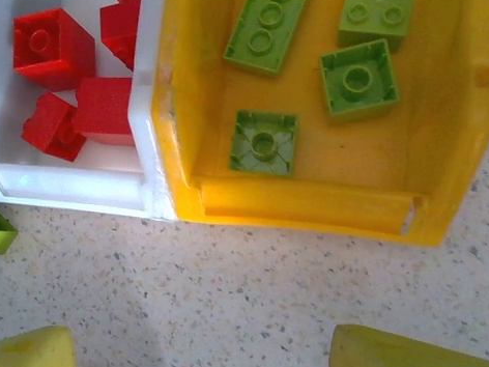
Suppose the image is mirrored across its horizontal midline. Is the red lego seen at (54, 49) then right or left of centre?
left

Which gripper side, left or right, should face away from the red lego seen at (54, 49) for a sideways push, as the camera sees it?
right

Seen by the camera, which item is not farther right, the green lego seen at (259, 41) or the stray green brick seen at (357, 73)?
the green lego

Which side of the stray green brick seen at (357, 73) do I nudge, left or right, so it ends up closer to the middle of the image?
right

